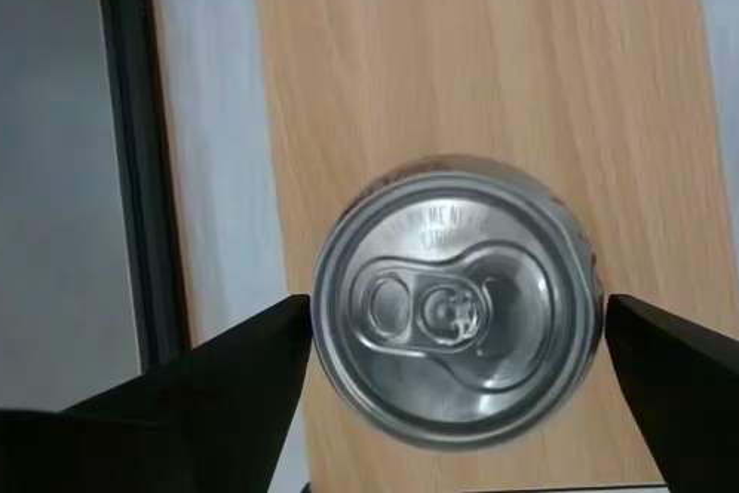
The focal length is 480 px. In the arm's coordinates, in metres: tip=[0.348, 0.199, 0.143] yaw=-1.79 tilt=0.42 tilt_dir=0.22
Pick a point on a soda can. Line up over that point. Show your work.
Soda can: at (454, 303)
Going straight down, the gripper lands at: (455, 314)
Error right in the image: about 0.002 m
Error up in the image: about 0.006 m
Image right, in the arm's axes = (cos(yaw), sin(yaw)) = (cos(-1.79), sin(-1.79)) = (-0.217, -0.976)
Image up, in the arm's axes = (-sin(yaw), cos(yaw)) = (0.976, -0.217)
Move = error right * image right + error up * image up = 0.002 * (-0.217, -0.976) + 0.006 * (0.976, -0.217) = (0.005, -0.003) m
Target = tip + move = (0.348, 0.199) + (0.005, -0.003) = (0.353, 0.196) m
Distance to move = sqrt(0.005^2 + (-0.003)^2) = 0.006 m
Lined up to begin with (within 0.02 m)? 0.006 < 0.02, so yes
